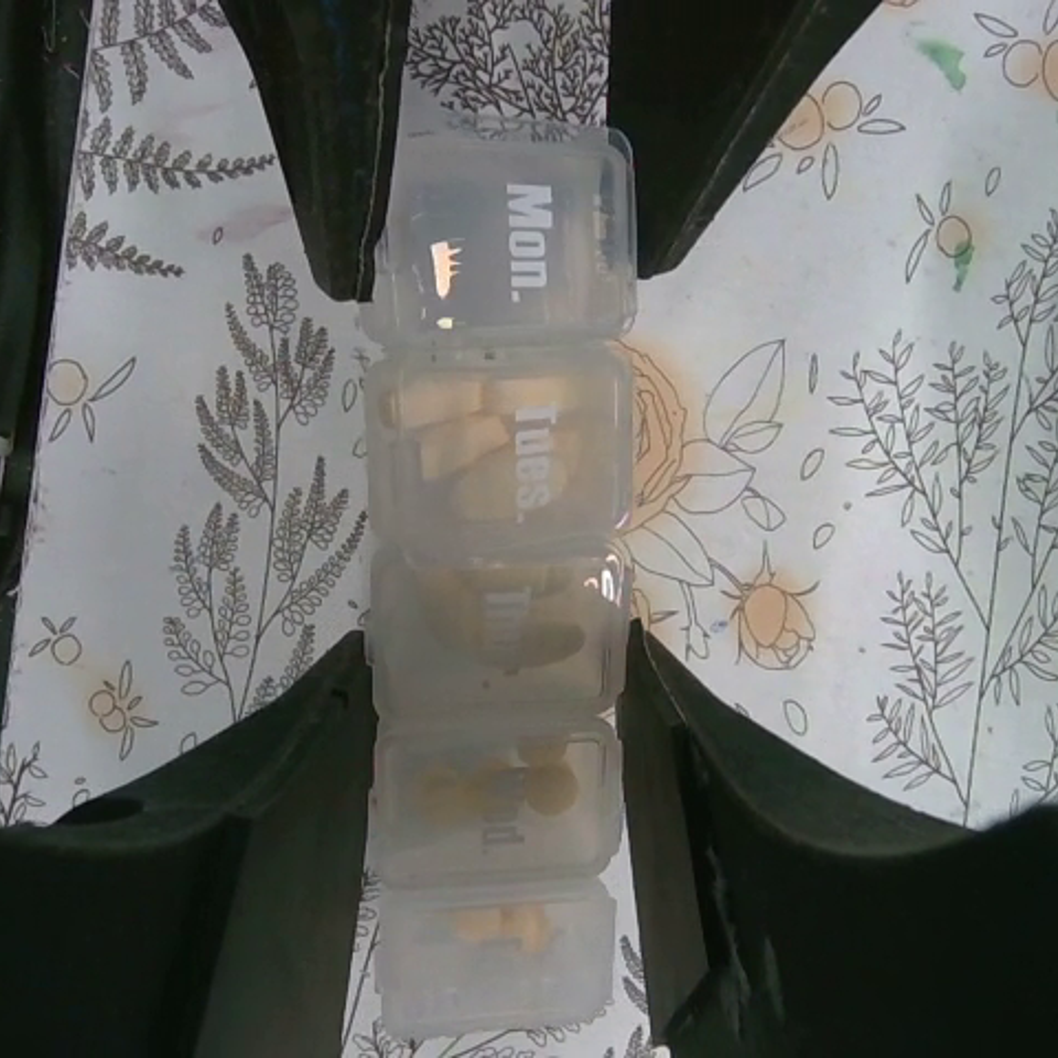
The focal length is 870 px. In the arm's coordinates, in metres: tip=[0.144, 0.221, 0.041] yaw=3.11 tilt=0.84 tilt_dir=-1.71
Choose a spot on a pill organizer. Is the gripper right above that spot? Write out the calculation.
Pill organizer: pixel (472, 959)
Going straight down, the gripper lands at: (501, 649)
Offset right in the picture ≈ -0.005 m
Offset up in the picture ≈ -0.051 m
Picture right, in the arm's axes = (cos(yaw), sin(yaw)) = (cos(3.11), sin(3.11)) = (-1.000, 0.032)
Picture up, in the arm's axes = (-sin(yaw), cos(yaw)) = (-0.032, -1.000)
Move = offset right × picture right + offset up × picture up = -0.005 × (-1.000, 0.032) + (-0.051) × (-0.032, -1.000) = (0.007, 0.051) m
New position = tip + move = (0.144, 0.221) + (0.007, 0.051) = (0.151, 0.272) m
Length of the move = √(0.007² + 0.051²) = 0.051 m
Lined up (within 0.02 m)? 0.051 ≥ 0.02, so no
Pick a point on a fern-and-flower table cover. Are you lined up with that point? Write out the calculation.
Fern-and-flower table cover: pixel (922, 534)
Going straight down, the gripper lands at: (501, 649)
Offset right in the picture ≈ 0.094 m
Offset up in the picture ≈ 0.019 m
Picture right, in the arm's axes = (cos(yaw), sin(yaw)) = (cos(3.11), sin(3.11)) = (-1.000, 0.032)
Picture up, in the arm's axes = (-sin(yaw), cos(yaw)) = (-0.032, -1.000)
Move = offset right × picture right + offset up × picture up = 0.094 × (-1.000, 0.032) + 0.019 × (-0.032, -1.000) = (-0.095, -0.016) m
New position = tip + move = (0.144, 0.221) + (-0.095, -0.016) = (0.049, 0.205) m
Length of the move = √((-0.095)² + (-0.016)²) = 0.096 m
Lined up (within 0.02 m)? 0.096 ≥ 0.02, so no
